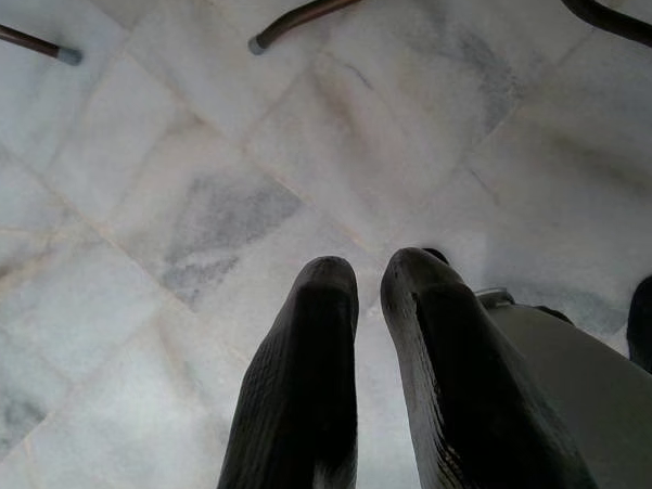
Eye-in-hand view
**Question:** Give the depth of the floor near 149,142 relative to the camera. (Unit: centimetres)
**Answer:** 74.5 centimetres.

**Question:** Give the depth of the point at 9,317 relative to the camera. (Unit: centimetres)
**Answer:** 79.6 centimetres.

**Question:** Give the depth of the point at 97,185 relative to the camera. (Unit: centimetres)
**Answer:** 76.4 centimetres.

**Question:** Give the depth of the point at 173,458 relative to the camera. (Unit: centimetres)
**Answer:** 74.0 centimetres.

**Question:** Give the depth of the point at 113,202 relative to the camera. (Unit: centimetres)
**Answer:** 75.8 centimetres.

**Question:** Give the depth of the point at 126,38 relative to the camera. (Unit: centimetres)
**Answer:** 75.9 centimetres.

